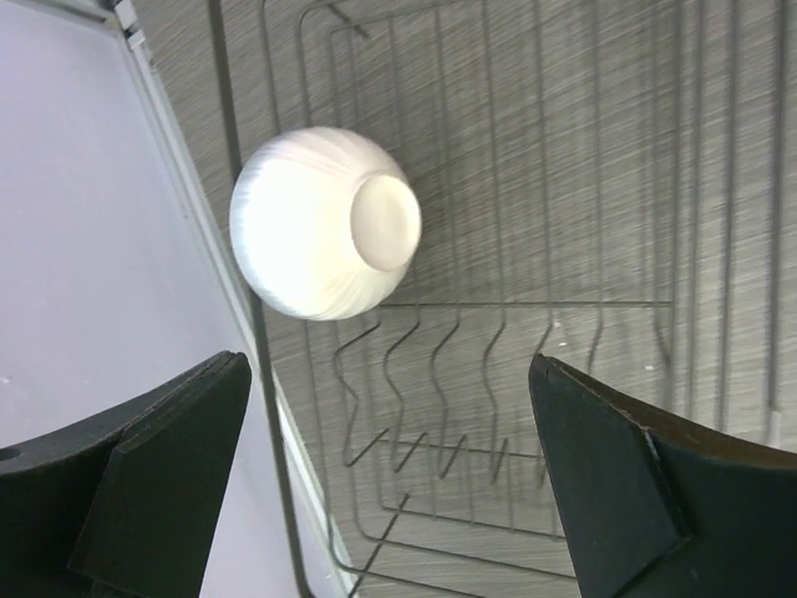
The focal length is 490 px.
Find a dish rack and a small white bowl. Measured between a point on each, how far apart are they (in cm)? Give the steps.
Dish rack: pixel (595, 156), depth ~ 30.3 cm
Small white bowl: pixel (325, 212), depth ~ 24.7 cm
Difference in the image plane ~ 16.6 cm
Depth difference = 30.3 - 24.7 = 5.6 cm
Straight-line distance = sqrt(difference in the image plane**2 + depth difference**2) = sqrt(16.6**2 + 5.6**2) = 17.5 cm
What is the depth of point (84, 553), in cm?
7.0
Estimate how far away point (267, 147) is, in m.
0.267
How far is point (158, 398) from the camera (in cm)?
10.2
